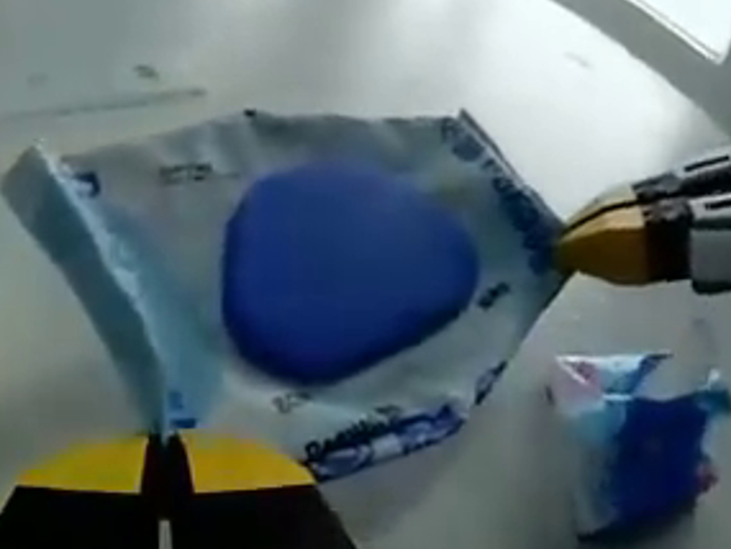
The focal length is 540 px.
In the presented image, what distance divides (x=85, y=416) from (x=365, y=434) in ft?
0.365

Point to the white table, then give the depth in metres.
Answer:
(239, 42), 0.408 metres

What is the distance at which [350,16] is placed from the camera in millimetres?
517

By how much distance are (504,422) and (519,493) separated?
1.48 inches

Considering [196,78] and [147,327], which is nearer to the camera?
[147,327]

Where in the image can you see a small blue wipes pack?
(642, 434)

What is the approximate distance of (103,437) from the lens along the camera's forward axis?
181 mm

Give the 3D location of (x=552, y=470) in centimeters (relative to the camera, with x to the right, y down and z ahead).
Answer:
(9.8, 9.7, 24.7)

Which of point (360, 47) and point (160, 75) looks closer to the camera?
point (160, 75)

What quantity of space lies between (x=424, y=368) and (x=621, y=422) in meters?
0.161

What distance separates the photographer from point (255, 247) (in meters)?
0.155

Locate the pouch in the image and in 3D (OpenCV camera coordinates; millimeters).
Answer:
[316, 268], at (-15, -2, 161)

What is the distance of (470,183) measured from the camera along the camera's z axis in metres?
0.225

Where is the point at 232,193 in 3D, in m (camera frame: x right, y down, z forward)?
(-0.041, -0.025, 0.162)

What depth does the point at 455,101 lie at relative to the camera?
459 mm

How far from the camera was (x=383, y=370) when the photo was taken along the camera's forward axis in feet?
0.549

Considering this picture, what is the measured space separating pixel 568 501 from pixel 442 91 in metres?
0.351

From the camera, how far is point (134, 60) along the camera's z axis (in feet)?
1.129

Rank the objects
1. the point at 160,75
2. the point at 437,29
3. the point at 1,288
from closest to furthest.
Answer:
the point at 1,288
the point at 160,75
the point at 437,29

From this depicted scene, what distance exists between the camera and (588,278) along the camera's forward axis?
0.355m
